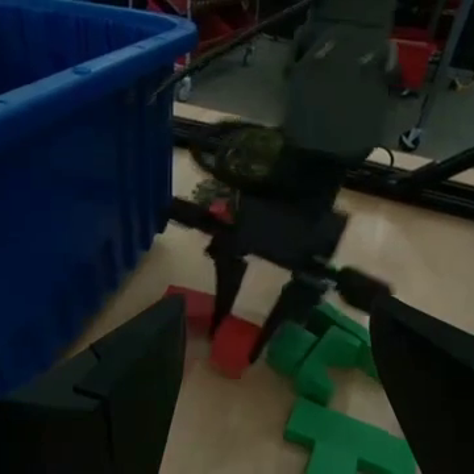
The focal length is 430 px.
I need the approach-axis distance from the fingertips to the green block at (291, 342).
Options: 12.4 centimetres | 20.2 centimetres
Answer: 20.2 centimetres
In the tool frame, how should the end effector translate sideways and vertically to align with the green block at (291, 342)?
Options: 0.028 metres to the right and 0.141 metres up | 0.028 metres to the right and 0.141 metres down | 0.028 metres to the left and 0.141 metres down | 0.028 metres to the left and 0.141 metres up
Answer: 0.028 metres to the right and 0.141 metres down
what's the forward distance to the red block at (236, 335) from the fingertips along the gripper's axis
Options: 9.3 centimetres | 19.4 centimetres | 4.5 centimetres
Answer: 19.4 centimetres
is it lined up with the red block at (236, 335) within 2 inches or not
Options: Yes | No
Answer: No
